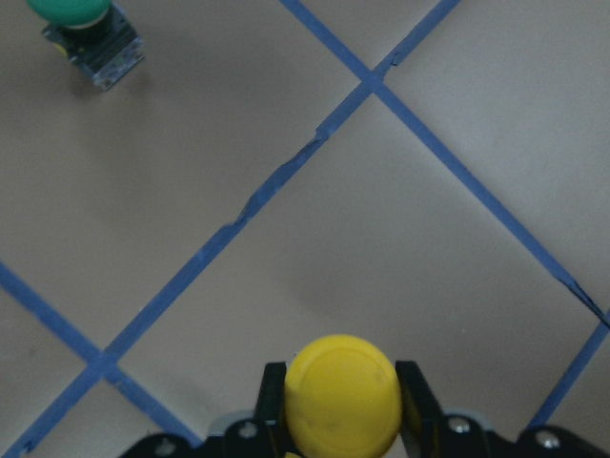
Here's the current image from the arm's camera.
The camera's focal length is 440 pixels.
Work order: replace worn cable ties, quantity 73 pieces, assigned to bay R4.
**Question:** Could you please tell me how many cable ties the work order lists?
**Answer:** The work order lists 73 pieces.

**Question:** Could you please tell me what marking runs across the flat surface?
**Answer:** Crossing blue lines forming a grid

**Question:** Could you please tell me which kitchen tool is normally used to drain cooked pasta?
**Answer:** A colander

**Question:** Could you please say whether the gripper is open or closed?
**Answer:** The gripper looks closed around the object between its fingers.

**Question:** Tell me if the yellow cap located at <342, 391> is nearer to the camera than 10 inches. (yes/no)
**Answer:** Yes

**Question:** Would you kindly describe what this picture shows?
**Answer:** A black gripper holds a round yellow-topped object above a grey surface marked with crossing blue lines, with a green-topped object near the upper left corner.

